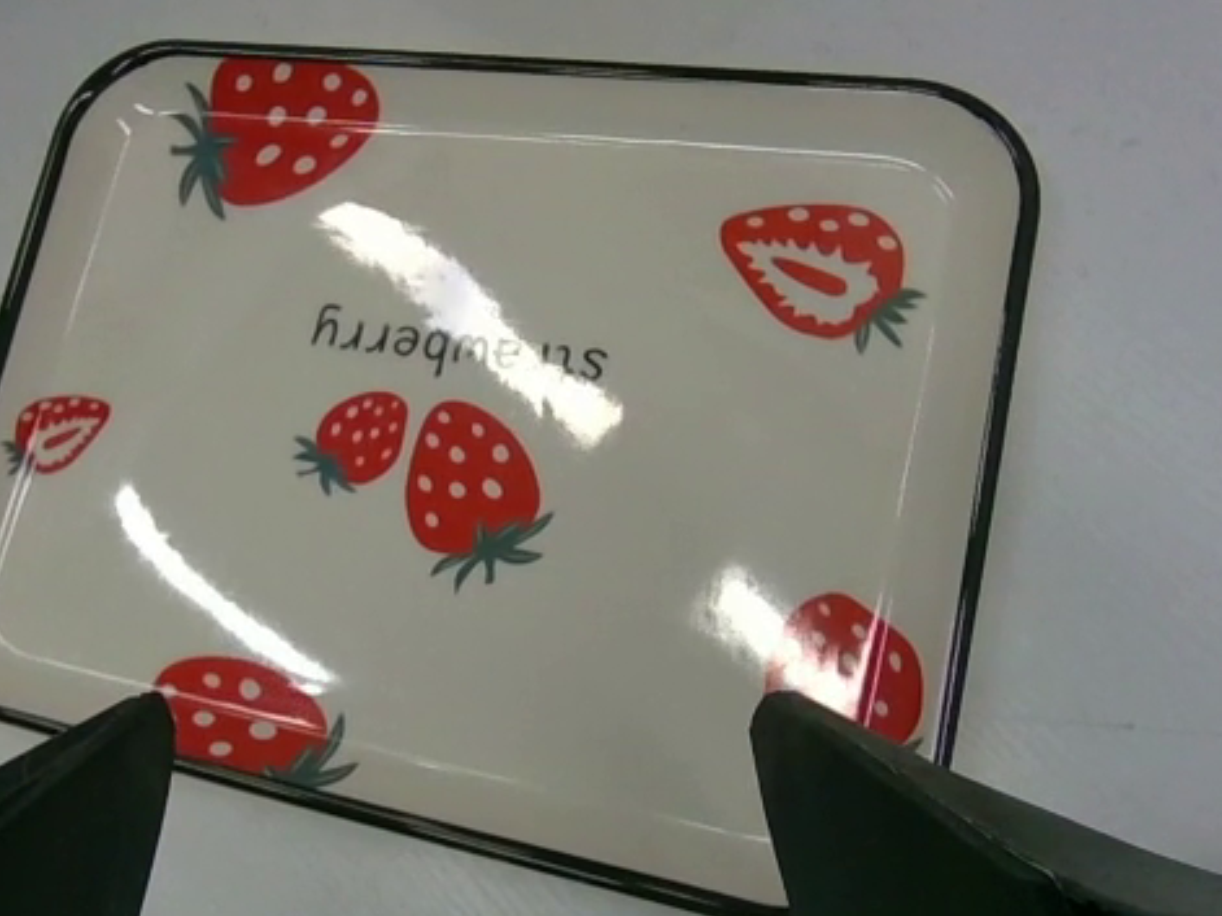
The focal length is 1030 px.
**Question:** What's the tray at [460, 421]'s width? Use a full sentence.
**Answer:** The breadth of the tray at [460, 421] is about 14.3 in.

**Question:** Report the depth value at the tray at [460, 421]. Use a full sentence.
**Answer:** The distance from the camera to the tray at [460, 421] is 13.7 in.

